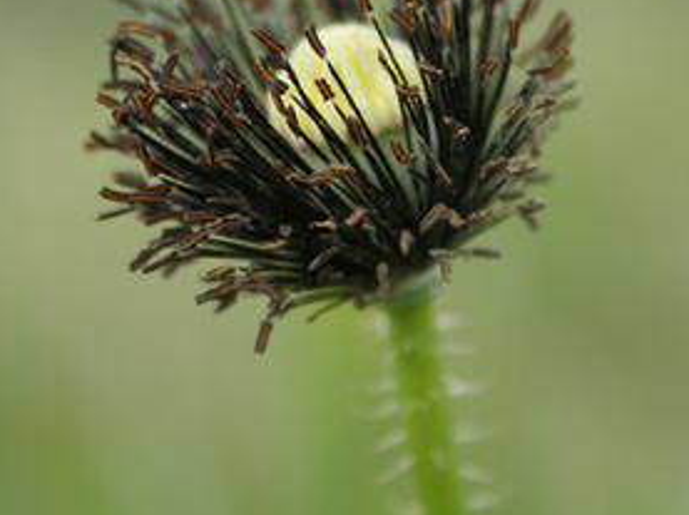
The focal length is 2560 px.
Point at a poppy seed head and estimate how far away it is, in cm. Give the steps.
Location: (334, 108)
Endpoints: (105, 192), (568, 18)
Size in the image = √((568 - 105)² + (192 - 18)²) = 495 px
Real size ≈ 2.6 cm
Distance = focal length × real size / size in the image = 2560 × 2.6 / 495 = 13.4 cm
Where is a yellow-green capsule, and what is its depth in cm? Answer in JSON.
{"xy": [351, 73], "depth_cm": 13.1}
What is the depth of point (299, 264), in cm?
13.2
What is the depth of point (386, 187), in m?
0.131
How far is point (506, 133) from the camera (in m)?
0.133
